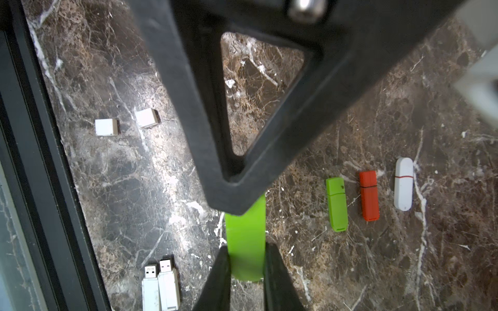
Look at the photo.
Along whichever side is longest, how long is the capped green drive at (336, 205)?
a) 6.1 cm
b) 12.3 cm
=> a) 6.1 cm
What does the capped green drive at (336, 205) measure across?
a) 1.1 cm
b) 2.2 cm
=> b) 2.2 cm
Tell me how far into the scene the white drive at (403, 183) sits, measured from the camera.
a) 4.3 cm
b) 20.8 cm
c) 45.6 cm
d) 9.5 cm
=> b) 20.8 cm
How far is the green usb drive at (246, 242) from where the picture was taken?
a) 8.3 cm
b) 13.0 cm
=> a) 8.3 cm
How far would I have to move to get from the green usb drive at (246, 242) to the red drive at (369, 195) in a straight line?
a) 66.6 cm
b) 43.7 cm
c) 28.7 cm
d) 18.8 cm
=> d) 18.8 cm
